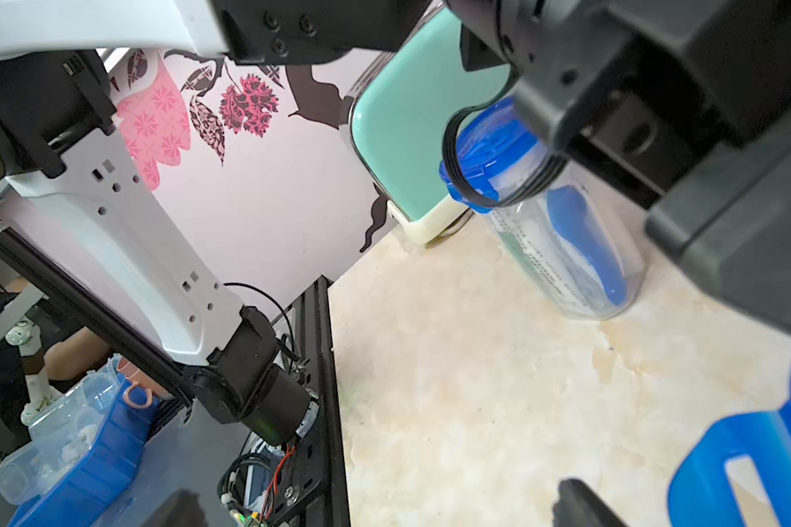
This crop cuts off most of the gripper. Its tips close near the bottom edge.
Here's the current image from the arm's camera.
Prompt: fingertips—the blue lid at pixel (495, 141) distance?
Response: I'd put it at 23.2cm.

